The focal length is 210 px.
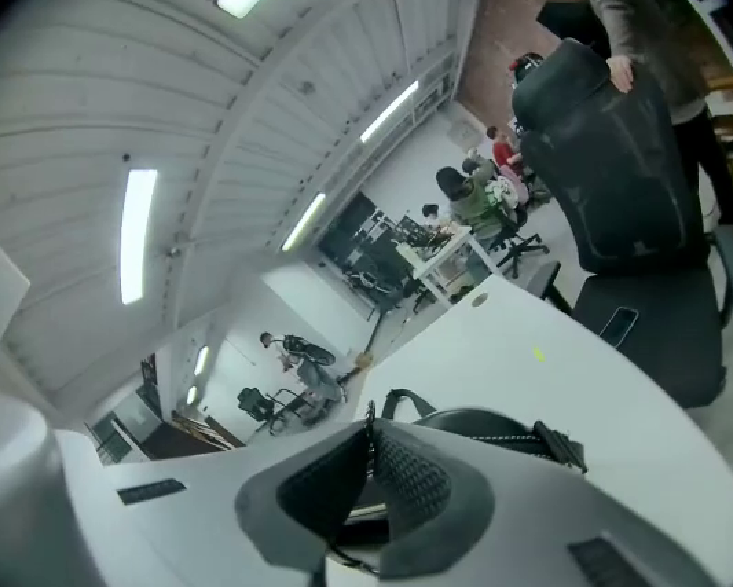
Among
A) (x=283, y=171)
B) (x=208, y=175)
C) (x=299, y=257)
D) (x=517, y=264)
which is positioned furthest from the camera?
(x=299, y=257)

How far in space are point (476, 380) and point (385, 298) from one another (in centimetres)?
459.1

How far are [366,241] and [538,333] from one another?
186.32 inches

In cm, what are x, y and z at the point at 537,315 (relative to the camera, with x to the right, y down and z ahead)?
(33.5, 3.5, 33.5)

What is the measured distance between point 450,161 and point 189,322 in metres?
5.738

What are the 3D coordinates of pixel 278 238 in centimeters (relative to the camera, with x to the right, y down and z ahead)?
(-167.8, -107.5, 380.7)

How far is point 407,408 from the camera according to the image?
0.435 metres

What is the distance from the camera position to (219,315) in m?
3.821

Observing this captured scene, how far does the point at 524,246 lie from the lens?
1.837m

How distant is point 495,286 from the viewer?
1.804ft

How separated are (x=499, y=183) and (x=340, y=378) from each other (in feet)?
11.956

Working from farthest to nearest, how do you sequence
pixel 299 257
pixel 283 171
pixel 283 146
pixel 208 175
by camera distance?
1. pixel 299 257
2. pixel 283 171
3. pixel 283 146
4. pixel 208 175

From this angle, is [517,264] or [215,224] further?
[215,224]

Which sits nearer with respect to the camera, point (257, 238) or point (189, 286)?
point (189, 286)

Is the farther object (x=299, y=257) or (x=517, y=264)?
(x=299, y=257)

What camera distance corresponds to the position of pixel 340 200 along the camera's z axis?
4.465m

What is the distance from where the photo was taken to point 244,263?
3.278 m

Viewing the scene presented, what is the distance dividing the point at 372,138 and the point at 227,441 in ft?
22.492

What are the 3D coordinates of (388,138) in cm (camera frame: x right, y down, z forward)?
(43.1, -325.0, 385.3)

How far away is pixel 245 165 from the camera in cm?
200.0

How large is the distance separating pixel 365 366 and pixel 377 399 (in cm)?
287.1

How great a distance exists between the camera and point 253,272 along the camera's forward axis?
328.9 cm

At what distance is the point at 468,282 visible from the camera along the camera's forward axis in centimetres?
248.1
